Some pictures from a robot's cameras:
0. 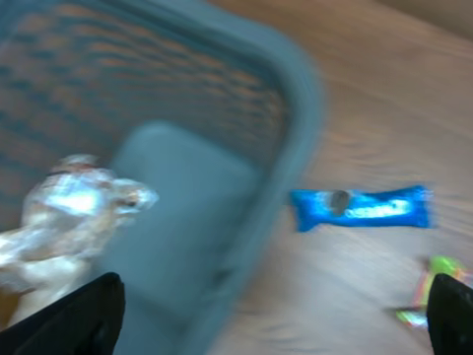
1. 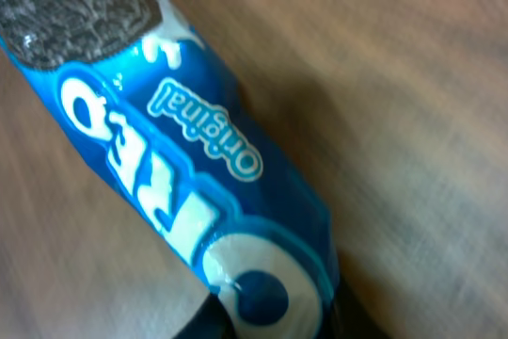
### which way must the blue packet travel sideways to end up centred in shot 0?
left

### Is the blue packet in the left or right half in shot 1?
left

